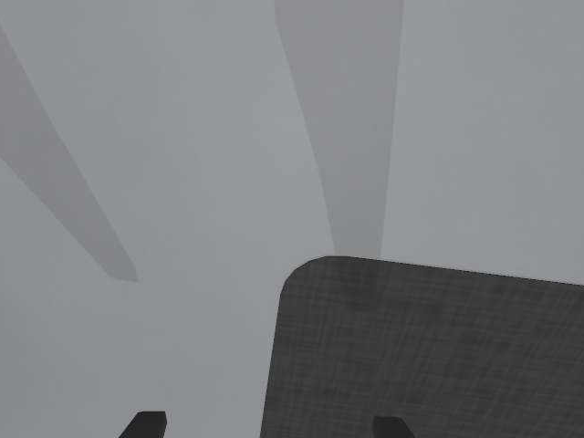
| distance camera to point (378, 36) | 70 mm. |
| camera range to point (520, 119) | 77 mm. |
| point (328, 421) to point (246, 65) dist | 108 mm. |
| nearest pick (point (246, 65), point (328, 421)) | Point (246, 65). |
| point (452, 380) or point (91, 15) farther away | Point (452, 380). |
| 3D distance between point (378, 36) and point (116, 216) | 70 mm. |
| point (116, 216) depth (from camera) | 88 mm. |
